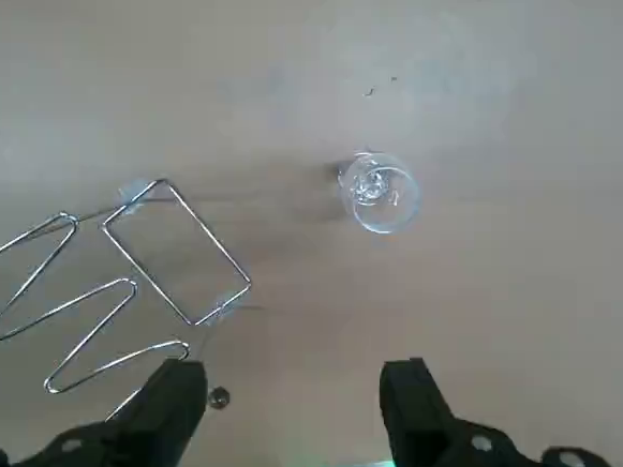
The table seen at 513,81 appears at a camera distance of 534mm.
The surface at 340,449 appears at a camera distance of 686mm.
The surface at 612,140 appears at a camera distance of 550mm.
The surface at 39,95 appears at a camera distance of 551mm.
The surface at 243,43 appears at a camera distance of 530mm.
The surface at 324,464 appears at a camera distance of 694mm.
